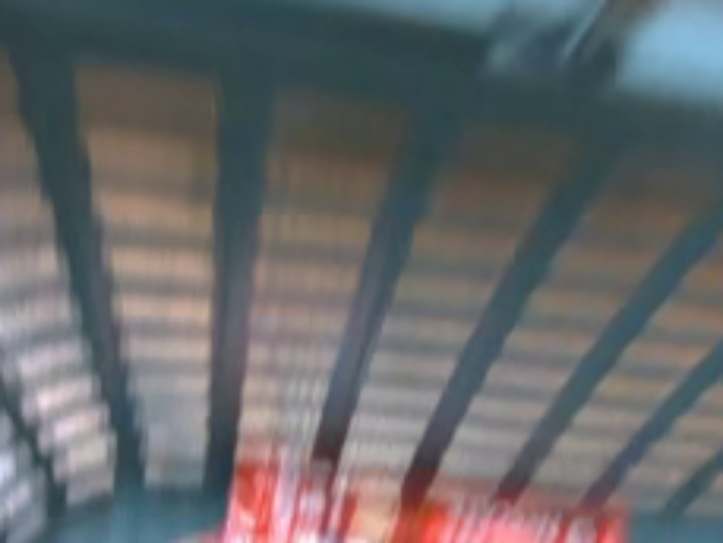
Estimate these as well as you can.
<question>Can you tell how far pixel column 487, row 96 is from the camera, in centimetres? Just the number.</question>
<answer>20.7</answer>
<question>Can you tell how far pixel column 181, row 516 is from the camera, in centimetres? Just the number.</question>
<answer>38.4</answer>
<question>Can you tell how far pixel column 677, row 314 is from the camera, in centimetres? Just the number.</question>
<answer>27.3</answer>
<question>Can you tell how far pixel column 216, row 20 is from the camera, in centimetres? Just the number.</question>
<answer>19.5</answer>
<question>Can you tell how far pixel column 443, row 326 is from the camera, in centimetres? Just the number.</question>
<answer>28.5</answer>
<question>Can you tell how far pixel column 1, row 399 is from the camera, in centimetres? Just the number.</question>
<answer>29.8</answer>
